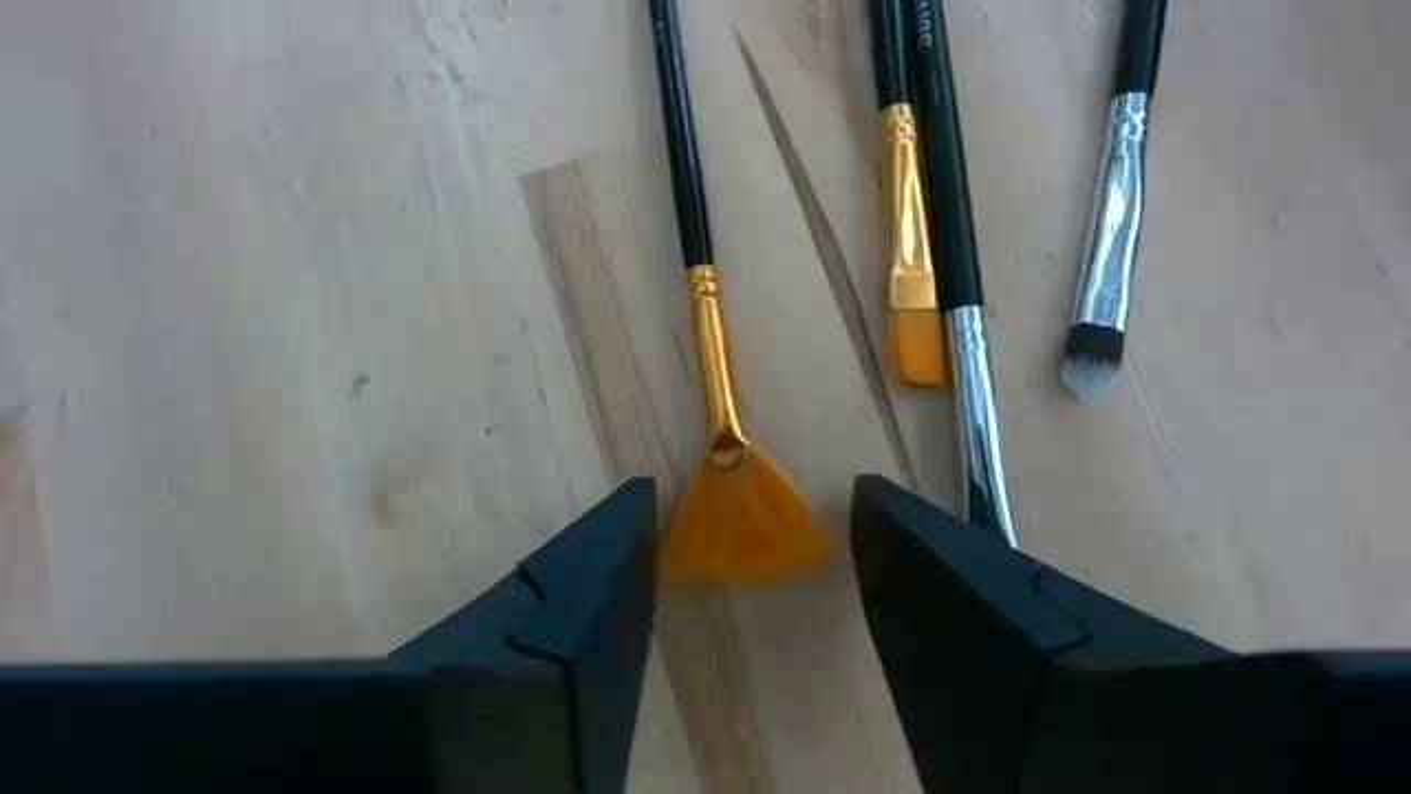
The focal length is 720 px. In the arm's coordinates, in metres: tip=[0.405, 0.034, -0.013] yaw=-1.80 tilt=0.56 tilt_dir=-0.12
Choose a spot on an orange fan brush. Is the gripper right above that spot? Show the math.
Orange fan brush: pixel (711, 398)
Where the gripper would land: (772, 513)
Error right in the image ≈ -0.009 m
Error up in the image ≈ 0.017 m
Image right, in the arm's axes = (cos(yaw), sin(yaw)) = (cos(-1.80), sin(-1.80)) = (-0.227, -0.974)
Image up, in the arm's axes = (-sin(yaw), cos(yaw)) = (0.974, -0.227)
Move = error right × image right + error up × image up = -0.009 × (-0.227, -0.974) + 0.017 × (0.974, -0.227) = (0.019, 0.005) m
Goal = tip + move = (0.405, 0.034) + (0.019, 0.005) = (0.424, 0.039) m
Distance to move = √(0.019² + 0.005²) = 0.01965 m
Lined up (within 0.02 m)? 0.01965 < 0.02, so yes
